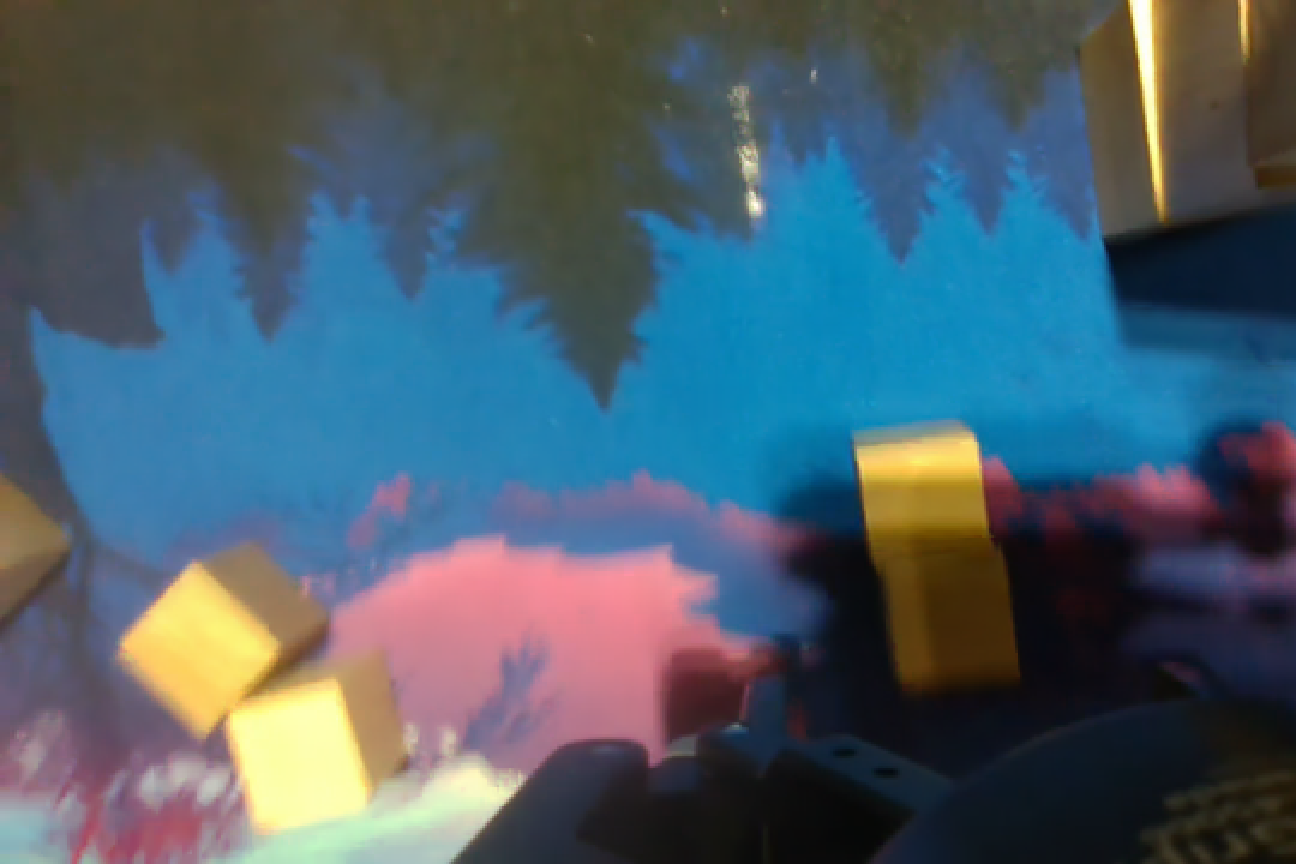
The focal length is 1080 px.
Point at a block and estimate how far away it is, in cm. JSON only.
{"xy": [231, 625], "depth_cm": 26.9}
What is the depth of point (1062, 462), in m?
0.296
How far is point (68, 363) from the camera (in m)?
0.293
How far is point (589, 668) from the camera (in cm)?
30.1
